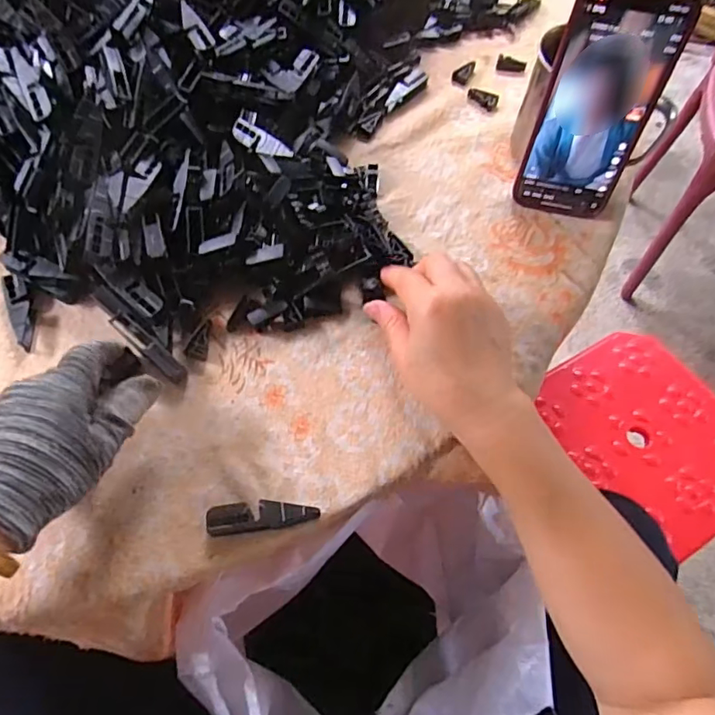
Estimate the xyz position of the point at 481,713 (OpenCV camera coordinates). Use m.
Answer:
(0.095, 0.275, 0.408)

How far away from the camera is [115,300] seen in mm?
370

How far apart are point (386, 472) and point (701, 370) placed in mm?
1045

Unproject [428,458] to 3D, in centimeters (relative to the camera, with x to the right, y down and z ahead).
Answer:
(4.6, 6.6, 34.5)

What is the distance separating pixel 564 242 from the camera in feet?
1.40

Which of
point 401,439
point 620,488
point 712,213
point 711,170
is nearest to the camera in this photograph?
point 401,439

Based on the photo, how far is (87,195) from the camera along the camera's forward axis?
37.9 cm

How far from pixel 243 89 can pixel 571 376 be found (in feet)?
1.76

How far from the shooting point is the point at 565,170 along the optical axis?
0.42 meters

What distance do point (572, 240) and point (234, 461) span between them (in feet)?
1.02

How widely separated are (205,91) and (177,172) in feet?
0.26

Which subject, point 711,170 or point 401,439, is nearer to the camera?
point 401,439

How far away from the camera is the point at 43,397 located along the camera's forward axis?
27.8 cm

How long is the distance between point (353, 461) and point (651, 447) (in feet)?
1.60

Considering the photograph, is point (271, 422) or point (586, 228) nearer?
point (271, 422)

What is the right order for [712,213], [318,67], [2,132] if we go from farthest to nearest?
[712,213] > [318,67] > [2,132]

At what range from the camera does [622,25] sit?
1.138 ft

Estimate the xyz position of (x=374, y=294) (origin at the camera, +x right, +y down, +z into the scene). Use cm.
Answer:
(1.3, -4.6, 38.8)

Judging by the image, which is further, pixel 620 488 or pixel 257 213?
pixel 620 488

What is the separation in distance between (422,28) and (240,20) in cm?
19.0

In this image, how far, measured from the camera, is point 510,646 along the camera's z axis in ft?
1.41

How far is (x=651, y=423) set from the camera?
67.1 cm

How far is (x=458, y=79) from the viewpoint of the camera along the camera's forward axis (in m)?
0.52
